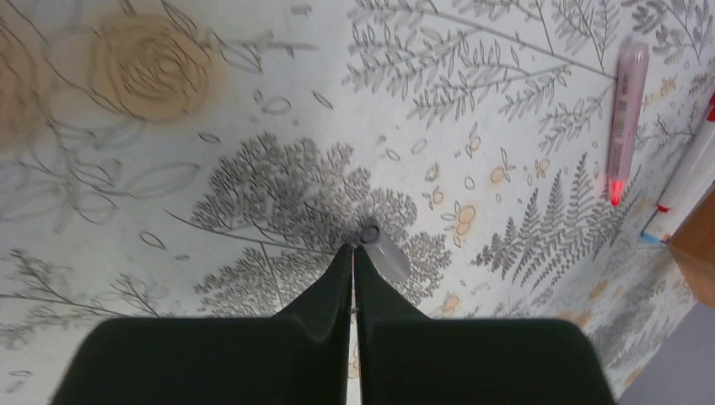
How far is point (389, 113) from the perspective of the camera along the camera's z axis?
0.131 meters

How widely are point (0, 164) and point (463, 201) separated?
0.161m

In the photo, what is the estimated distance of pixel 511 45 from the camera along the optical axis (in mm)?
142

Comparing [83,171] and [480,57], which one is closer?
[83,171]

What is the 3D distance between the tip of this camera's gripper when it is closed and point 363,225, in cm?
1.1

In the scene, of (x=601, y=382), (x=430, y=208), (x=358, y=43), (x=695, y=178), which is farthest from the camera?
(x=695, y=178)

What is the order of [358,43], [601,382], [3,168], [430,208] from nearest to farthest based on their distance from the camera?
[601,382], [3,168], [358,43], [430,208]

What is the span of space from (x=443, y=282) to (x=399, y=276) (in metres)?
0.040

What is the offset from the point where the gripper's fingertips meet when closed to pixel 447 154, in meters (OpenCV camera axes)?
(0.039, -0.040, 0.004)

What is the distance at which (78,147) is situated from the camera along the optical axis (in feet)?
0.302

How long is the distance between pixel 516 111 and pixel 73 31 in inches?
6.16

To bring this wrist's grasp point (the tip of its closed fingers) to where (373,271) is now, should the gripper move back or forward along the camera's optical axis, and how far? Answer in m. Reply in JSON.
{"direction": "back", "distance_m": 0.036}

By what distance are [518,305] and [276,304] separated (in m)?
0.179

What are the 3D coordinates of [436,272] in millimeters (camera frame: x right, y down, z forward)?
(40, 35, 188)

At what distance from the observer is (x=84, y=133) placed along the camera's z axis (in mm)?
92

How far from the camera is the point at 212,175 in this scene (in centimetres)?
11.2

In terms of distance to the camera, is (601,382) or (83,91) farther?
(83,91)

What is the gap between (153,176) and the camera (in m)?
0.104

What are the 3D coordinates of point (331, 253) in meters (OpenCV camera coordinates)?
(-0.011, 0.019, 0.149)

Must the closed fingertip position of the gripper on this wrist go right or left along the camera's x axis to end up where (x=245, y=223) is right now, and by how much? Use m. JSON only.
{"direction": "left", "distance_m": 0.037}

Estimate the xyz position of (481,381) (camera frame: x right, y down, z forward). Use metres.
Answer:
(0.010, 0.015, 0.031)

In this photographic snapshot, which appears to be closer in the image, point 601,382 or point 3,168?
point 601,382

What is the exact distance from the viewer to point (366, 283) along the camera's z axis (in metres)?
0.102

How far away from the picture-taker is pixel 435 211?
166 mm

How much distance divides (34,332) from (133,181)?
2.24 inches

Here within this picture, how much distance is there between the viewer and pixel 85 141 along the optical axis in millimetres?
92
